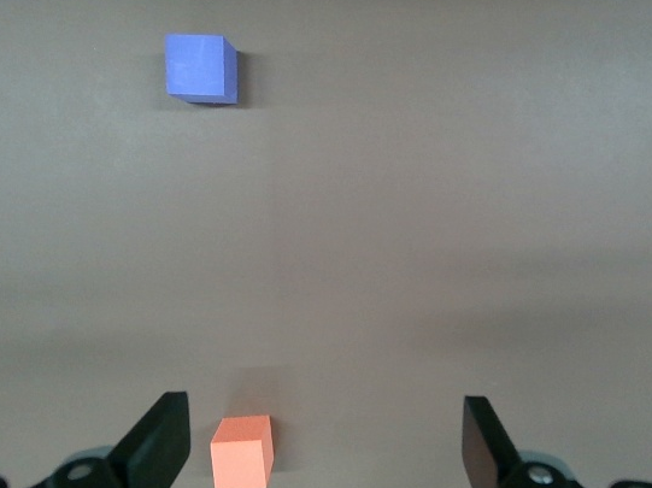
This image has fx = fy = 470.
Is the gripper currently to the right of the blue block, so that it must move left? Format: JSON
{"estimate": true}
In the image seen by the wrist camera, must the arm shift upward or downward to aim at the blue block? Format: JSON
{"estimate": "up"}
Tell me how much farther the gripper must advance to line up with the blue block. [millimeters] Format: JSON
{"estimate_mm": 342}
